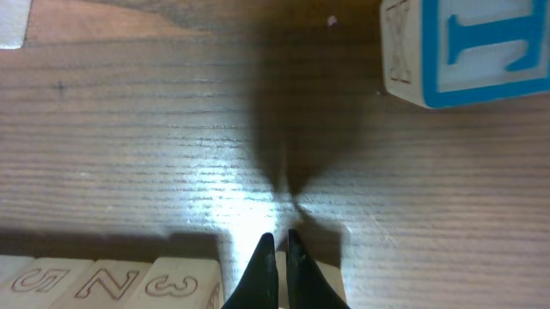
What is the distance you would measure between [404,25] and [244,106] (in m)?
0.06

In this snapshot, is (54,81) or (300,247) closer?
(300,247)

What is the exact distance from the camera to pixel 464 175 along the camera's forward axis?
0.10m

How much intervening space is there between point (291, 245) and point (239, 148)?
42 mm

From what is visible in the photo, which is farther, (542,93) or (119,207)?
(119,207)

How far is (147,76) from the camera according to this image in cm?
10.1

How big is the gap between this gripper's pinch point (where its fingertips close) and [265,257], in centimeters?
2.1

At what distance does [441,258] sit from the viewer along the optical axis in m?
0.11

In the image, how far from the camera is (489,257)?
0.368 ft

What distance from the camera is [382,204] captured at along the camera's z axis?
0.11 metres

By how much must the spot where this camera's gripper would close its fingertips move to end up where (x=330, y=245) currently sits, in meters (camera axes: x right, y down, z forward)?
(0.025, 0.004, 0.022)

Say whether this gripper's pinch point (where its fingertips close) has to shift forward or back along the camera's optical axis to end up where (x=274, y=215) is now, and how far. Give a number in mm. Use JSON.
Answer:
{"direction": "forward", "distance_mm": 20}

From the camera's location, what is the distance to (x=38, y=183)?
0.12m

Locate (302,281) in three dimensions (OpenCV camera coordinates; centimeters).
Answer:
(0.7, 2.9, 6.2)

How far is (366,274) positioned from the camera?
120 millimetres

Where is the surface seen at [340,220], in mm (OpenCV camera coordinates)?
(28, 27, 113)

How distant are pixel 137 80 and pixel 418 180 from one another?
11.1 cm

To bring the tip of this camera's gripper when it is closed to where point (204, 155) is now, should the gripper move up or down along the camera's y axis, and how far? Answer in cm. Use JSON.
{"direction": "up", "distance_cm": 3.4}

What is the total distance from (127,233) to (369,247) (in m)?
0.11

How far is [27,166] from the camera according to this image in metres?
0.12

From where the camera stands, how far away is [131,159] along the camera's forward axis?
11.2 cm

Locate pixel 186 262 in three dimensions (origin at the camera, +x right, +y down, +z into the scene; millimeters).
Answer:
(-38, 49, 123)

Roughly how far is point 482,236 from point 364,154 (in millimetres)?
59
